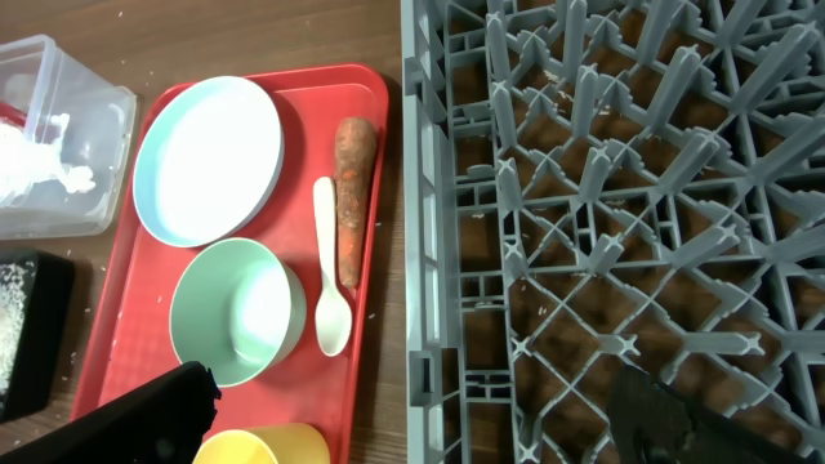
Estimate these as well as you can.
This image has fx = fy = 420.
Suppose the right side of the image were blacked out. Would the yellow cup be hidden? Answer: no
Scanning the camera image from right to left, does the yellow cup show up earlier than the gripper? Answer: no
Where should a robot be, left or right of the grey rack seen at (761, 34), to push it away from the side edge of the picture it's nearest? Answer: right
